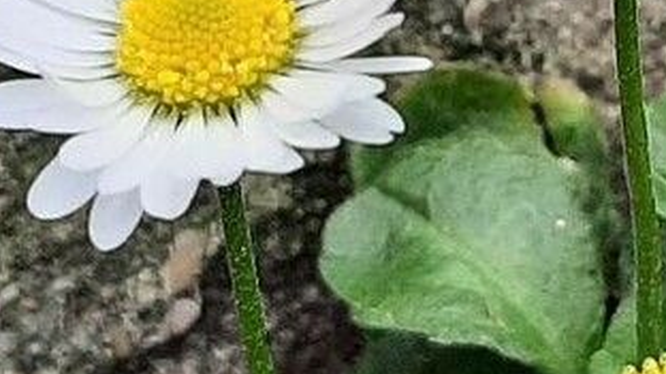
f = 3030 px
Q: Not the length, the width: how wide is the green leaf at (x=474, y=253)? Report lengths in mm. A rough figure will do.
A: roughly 15mm
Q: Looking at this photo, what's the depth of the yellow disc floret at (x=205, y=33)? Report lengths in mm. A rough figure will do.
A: roughly 142mm
